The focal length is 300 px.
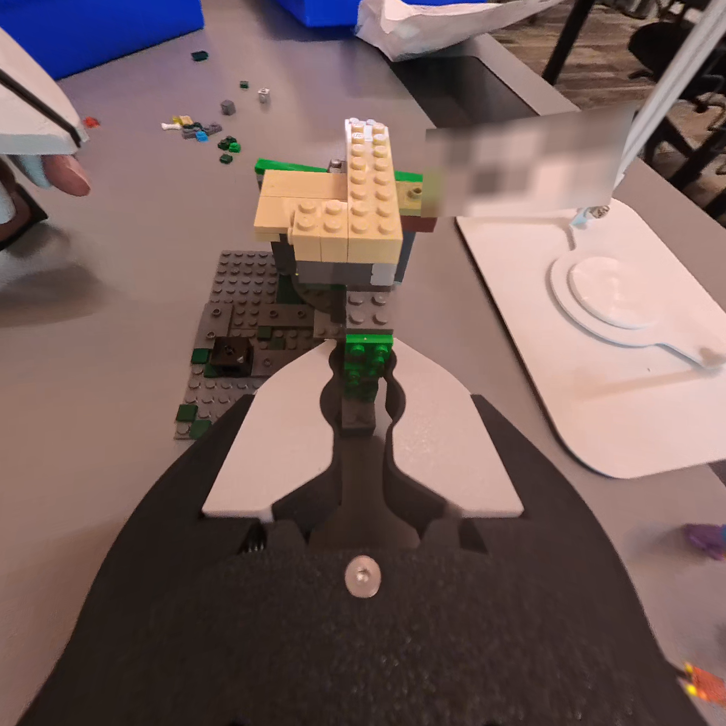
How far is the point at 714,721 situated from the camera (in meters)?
0.12

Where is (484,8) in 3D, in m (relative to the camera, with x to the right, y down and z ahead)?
(0.113, -0.331, 0.285)

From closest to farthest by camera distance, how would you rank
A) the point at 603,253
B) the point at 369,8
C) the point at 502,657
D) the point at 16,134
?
the point at 502,657, the point at 16,134, the point at 603,253, the point at 369,8

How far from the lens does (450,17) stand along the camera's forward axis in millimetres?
283

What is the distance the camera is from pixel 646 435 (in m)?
0.17

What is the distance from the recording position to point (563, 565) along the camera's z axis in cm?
5.5

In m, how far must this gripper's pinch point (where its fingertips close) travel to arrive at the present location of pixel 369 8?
0.44

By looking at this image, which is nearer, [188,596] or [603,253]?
[188,596]

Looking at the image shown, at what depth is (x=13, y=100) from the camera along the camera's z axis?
0.09 metres

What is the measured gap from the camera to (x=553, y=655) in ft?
0.14

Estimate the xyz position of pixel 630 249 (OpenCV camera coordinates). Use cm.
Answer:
(21.1, -8.9, 24.0)

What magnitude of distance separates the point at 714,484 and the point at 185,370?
291 mm

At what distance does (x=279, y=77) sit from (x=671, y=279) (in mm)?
427

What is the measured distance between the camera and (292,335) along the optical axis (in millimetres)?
179

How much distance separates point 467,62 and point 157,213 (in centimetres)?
44.3

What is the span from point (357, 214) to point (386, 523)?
12.9 centimetres

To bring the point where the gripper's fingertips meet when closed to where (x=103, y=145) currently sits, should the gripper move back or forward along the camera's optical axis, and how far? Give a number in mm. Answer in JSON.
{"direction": "forward", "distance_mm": 110}

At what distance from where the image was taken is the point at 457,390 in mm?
96

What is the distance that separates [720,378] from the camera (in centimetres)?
19.1

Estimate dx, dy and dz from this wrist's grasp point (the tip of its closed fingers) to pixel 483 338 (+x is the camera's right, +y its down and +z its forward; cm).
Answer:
(7.7, -0.7, 5.1)

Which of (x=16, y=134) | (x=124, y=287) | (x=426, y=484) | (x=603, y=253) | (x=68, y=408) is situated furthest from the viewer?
(x=603, y=253)

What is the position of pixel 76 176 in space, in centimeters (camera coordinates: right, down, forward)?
(-12.5, -8.2, 13.3)

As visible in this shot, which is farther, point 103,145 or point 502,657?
point 103,145

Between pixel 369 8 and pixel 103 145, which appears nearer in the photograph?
pixel 103 145

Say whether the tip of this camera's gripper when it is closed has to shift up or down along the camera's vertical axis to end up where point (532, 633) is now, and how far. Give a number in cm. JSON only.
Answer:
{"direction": "down", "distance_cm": 4.7}

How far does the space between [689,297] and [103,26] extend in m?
0.58

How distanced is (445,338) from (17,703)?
9.17 inches
